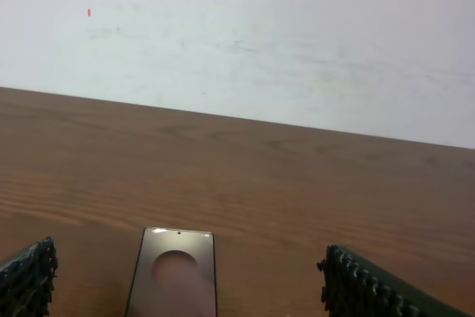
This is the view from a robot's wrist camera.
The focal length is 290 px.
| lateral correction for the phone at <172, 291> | left |
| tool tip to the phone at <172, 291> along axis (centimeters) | 11.2 |
